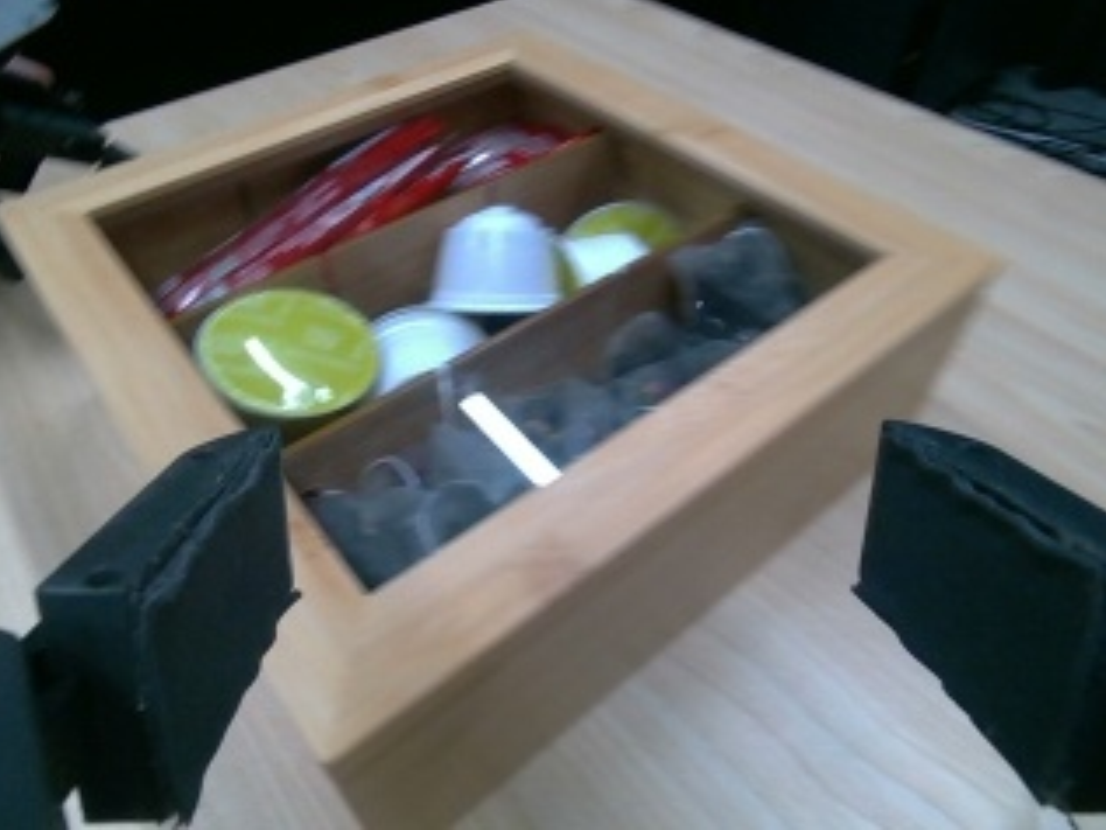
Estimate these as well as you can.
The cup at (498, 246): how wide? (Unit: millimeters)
40
